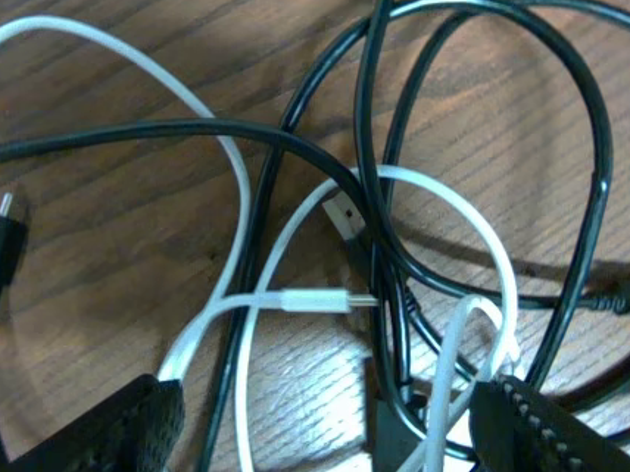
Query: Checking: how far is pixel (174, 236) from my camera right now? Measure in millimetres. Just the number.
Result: 144
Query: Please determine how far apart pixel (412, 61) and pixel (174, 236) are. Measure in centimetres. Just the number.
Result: 9.0
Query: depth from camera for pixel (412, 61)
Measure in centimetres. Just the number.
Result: 14.5
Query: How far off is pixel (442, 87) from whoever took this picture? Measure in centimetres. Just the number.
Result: 14.6
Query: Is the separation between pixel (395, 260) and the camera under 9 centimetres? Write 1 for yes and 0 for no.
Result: 0
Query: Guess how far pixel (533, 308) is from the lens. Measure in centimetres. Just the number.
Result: 14.5
